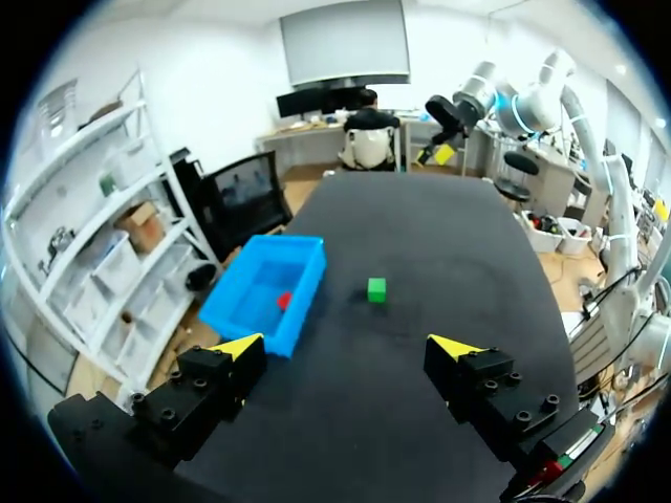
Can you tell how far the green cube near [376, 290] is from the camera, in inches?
14.7 inches from the camera.
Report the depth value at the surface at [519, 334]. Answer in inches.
11.2 inches.
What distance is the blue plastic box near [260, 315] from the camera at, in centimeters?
Its depth is about 38.7 centimeters.
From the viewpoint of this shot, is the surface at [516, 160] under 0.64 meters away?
No.
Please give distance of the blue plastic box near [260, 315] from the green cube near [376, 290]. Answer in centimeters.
The distance is about 22.1 centimeters.
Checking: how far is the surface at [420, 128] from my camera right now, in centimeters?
Roughly 251.6 centimeters.
